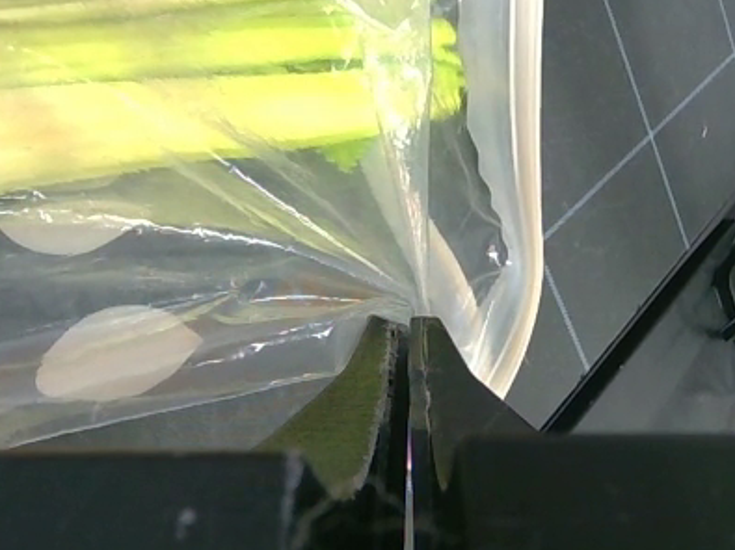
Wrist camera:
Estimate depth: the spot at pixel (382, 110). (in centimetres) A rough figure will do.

26

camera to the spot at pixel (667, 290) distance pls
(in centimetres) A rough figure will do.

38

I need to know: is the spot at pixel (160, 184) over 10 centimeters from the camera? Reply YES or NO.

YES.

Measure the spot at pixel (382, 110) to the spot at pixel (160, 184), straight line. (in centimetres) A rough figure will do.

8

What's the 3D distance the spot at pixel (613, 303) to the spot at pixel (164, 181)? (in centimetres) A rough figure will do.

22

